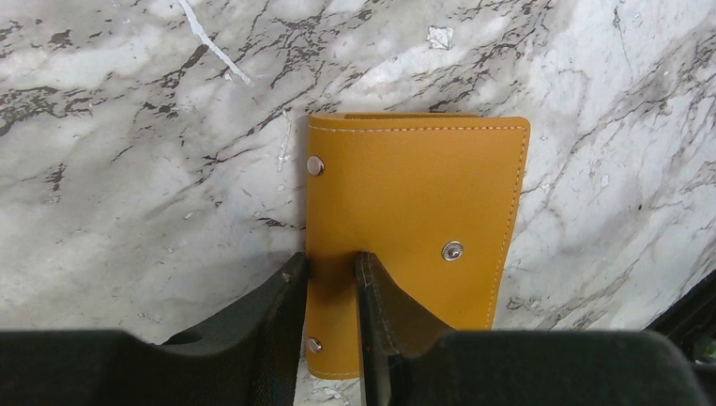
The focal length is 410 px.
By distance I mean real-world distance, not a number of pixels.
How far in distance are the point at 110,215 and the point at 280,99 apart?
0.203 ft

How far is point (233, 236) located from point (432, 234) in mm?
71

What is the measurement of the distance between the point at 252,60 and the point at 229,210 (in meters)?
0.048

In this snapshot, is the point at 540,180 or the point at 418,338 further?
the point at 540,180

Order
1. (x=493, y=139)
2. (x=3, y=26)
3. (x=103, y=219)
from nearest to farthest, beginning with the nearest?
(x=3, y=26)
(x=103, y=219)
(x=493, y=139)

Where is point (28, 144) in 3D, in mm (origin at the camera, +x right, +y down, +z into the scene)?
(-86, -15, 104)

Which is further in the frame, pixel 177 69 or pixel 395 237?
pixel 395 237

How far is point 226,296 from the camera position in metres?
0.145

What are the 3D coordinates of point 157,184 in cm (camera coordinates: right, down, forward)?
(-6.1, -0.5, 12.2)

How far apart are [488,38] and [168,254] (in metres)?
0.141

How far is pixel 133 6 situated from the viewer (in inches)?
4.13

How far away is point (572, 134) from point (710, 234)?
210 mm

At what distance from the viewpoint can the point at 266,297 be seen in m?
0.097

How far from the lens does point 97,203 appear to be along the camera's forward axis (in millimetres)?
116

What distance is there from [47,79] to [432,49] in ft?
0.390

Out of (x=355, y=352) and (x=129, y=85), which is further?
(x=355, y=352)

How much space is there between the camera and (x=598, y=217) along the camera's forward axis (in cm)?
23.7

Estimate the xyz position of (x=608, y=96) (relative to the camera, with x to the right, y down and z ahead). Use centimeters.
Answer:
(12.5, -5.3, 20.4)

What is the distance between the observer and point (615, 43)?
19.4 cm

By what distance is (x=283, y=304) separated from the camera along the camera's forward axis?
0.096 meters

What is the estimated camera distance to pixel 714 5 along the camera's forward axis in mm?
218

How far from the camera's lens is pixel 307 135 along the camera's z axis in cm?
13.8

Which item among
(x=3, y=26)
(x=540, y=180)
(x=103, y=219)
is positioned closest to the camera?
(x=3, y=26)
